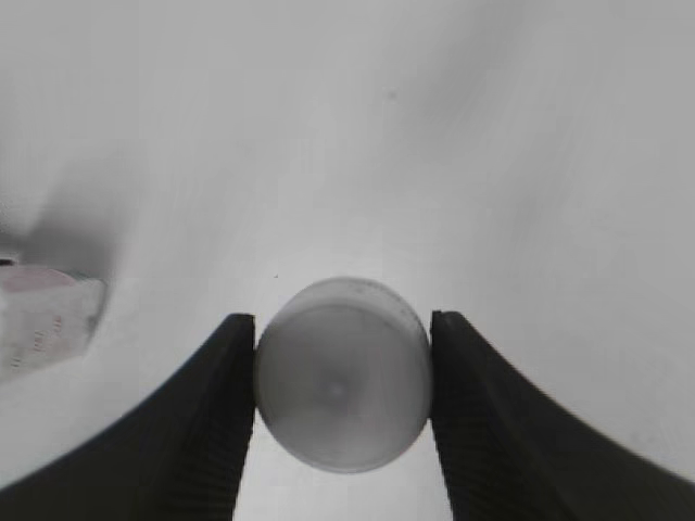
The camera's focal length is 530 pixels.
- What would you say the width of the round white cap is?
a. 4 cm
b. 5 cm
c. 8 cm
d. 13 cm
- a
